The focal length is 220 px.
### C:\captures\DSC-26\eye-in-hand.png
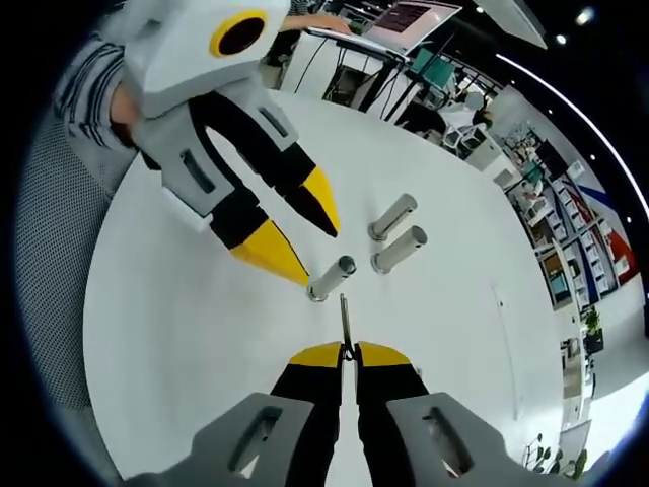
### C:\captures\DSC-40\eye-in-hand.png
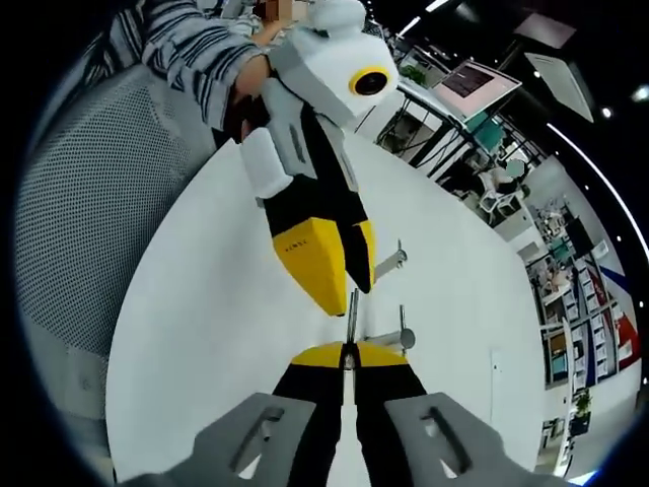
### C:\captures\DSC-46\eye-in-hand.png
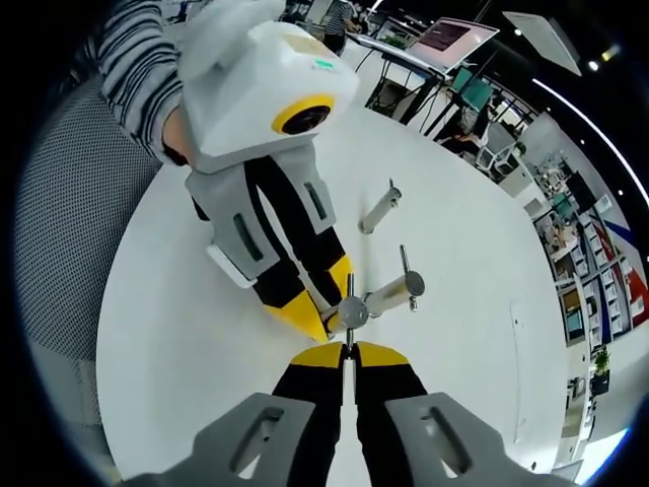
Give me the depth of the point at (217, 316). roughly 6 inches
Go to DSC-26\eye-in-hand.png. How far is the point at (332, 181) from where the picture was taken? roughly 10 inches
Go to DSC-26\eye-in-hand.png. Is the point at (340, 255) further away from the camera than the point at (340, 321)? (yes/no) yes
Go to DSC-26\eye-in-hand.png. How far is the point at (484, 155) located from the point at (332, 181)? roughly 132 inches
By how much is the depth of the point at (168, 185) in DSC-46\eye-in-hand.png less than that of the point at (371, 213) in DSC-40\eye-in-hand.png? 6 inches
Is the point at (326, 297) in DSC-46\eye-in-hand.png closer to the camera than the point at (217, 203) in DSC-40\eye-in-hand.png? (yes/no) yes
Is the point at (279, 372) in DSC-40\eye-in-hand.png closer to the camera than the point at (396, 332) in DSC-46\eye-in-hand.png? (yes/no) yes
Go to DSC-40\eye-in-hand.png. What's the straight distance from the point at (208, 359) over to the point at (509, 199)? roughly 148 inches
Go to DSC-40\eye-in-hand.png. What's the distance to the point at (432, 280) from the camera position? roughly 13 inches
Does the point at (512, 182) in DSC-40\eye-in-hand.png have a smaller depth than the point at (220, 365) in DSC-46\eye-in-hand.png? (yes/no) no
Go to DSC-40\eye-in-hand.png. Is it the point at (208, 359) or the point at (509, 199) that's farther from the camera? the point at (509, 199)
